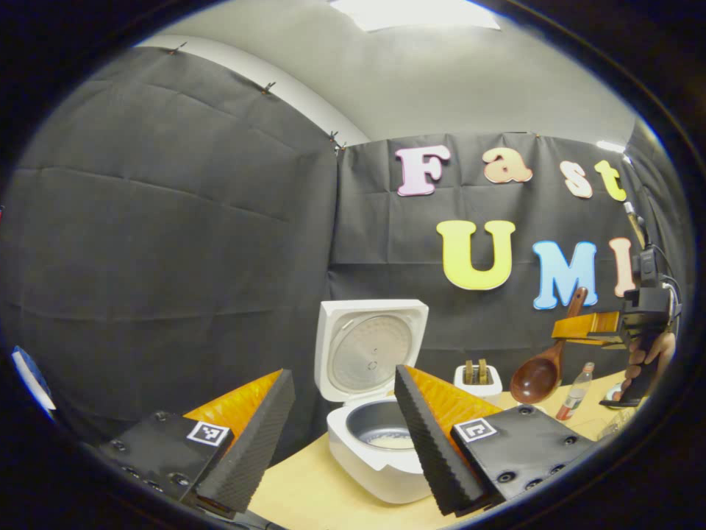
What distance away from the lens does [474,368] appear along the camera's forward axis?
602 mm

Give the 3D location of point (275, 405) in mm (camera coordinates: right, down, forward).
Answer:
(-42, 87, 102)

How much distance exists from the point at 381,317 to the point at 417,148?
118.2 centimetres

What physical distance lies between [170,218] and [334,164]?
1.08m

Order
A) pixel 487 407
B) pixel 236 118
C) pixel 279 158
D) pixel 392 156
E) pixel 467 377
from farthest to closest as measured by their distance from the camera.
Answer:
pixel 392 156 → pixel 279 158 → pixel 236 118 → pixel 467 377 → pixel 487 407

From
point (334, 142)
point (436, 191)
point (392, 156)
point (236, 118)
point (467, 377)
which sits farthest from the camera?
point (334, 142)

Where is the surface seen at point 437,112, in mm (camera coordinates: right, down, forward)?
(1078, -2150, 2196)

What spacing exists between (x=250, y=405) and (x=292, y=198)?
1038 millimetres

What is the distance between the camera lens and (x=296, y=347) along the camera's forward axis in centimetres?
94.4

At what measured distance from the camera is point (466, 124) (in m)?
2.24

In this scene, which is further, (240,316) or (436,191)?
(436,191)

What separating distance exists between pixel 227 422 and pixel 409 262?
102.1 centimetres

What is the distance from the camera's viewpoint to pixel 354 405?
0.45m

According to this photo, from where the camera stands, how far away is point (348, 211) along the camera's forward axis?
4.077 feet

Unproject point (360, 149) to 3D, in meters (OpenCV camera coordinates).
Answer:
(0.056, -0.838, 1.342)

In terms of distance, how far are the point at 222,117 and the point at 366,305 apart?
0.92m

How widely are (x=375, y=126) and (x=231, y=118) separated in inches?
108.78

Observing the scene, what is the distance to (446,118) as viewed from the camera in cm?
226.5

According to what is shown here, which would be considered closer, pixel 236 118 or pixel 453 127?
pixel 236 118

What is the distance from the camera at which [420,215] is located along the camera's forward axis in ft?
3.54

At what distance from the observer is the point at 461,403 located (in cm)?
8.8

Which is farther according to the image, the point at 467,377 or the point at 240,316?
the point at 240,316

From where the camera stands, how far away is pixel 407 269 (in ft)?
3.41
